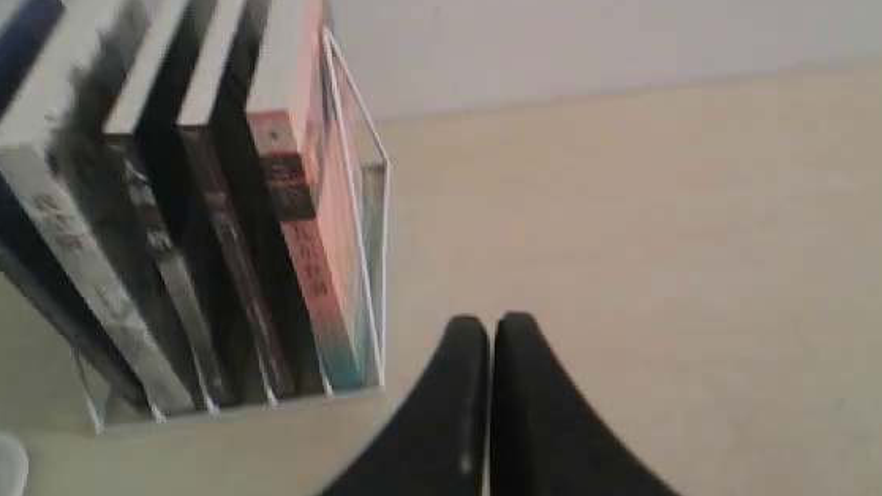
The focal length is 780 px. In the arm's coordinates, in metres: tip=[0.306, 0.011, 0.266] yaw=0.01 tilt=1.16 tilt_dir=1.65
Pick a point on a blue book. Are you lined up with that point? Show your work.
Blue book: pixel (21, 22)
Where the gripper would land, going straight down: below the picture
Gap right in the picture ≈ -0.246 m
Gap up in the picture ≈ 0.261 m
Picture right, in the arm's axes = (cos(yaw), sin(yaw)) = (cos(0.01), sin(0.01)) = (1.000, 0.010)
Picture up, in the arm's axes = (-sin(yaw), cos(yaw)) = (-0.010, 1.000)
Move = gap right × picture right + gap up × picture up = -0.246 × (1.000, 0.010) + 0.261 × (-0.010, 1.000) = (-0.249, 0.259) m
New position = tip + move = (0.306, 0.011) + (-0.249, 0.259) = (0.057, 0.270) m
Length of the move = √((-0.249)² + 0.259²) = 0.359 m
Lined up (within 0.02 m)? 0.359 ≥ 0.02, so no
